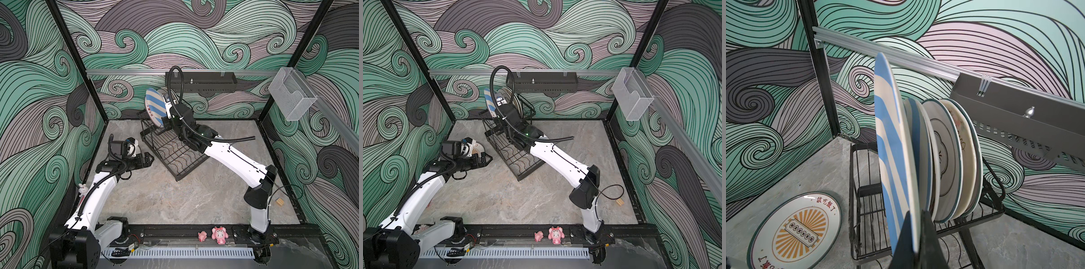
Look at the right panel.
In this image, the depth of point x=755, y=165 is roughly 0.514 m.
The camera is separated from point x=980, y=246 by 0.434 m.
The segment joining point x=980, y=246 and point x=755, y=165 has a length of 0.728 m.
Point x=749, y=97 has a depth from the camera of 0.441 m.
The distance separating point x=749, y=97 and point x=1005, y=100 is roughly 0.659 m.
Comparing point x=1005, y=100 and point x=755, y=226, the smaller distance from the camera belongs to point x=1005, y=100.
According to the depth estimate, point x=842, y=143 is 0.686 m from the camera.
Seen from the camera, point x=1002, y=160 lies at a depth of 0.471 m.
